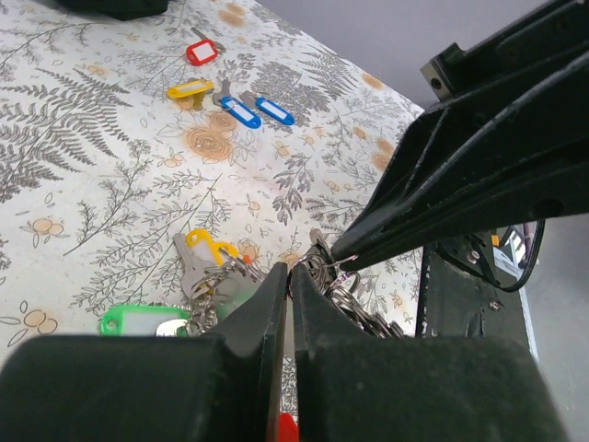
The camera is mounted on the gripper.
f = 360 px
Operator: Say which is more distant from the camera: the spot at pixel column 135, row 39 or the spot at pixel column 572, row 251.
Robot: The spot at pixel column 572, row 251
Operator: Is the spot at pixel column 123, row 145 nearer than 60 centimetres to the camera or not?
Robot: Yes
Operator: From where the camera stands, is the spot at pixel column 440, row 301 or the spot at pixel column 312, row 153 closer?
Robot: The spot at pixel column 440, row 301
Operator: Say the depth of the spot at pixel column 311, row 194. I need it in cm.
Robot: 34.2 centimetres
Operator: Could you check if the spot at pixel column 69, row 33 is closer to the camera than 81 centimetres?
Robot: Yes
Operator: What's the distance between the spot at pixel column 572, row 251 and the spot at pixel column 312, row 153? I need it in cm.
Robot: 40.9 centimetres
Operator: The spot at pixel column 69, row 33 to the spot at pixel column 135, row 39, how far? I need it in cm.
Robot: 6.2 centimetres
